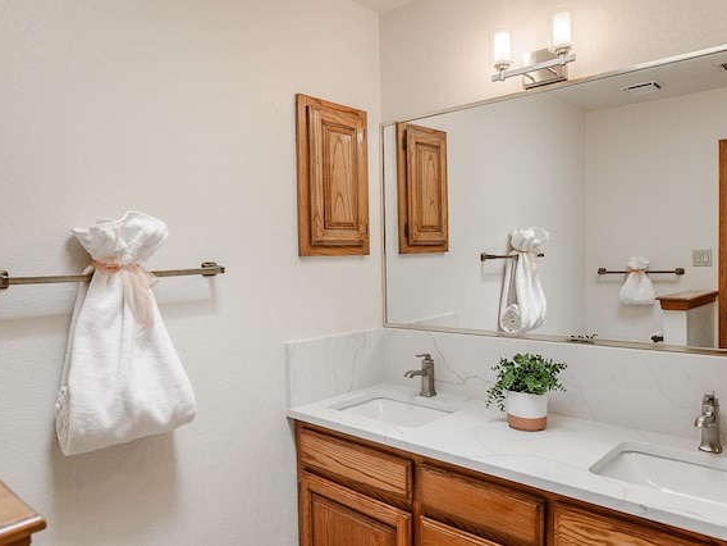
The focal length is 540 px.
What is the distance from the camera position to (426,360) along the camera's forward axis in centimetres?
220

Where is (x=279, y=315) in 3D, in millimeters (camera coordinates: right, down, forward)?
(-311, 159, 2013)

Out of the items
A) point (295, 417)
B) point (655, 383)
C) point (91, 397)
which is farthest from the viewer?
point (295, 417)

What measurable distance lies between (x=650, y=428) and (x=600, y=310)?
40cm

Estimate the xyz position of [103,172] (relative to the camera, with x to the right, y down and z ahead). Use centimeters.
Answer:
(-74, -29, 155)

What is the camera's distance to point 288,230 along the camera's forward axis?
2040 millimetres

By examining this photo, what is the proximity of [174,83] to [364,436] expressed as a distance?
1276 mm

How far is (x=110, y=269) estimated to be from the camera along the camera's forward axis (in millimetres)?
1471

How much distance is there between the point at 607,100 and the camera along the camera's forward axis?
1776 mm

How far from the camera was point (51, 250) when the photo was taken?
146cm

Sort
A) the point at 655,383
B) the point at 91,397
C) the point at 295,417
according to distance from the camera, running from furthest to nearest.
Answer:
the point at 295,417 → the point at 655,383 → the point at 91,397

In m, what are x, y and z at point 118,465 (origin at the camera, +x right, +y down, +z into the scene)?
(-0.71, 0.56, 1.58)

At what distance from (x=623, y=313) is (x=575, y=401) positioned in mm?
347

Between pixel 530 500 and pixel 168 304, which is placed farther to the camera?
pixel 168 304

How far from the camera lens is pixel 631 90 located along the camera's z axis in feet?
5.65

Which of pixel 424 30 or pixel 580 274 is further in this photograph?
pixel 424 30

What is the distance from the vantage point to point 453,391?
7.18 feet

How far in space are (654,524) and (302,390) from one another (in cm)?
125

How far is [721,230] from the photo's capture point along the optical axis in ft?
5.18

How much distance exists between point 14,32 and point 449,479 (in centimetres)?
168

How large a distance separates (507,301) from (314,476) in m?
0.97

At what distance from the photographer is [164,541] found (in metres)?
1.69
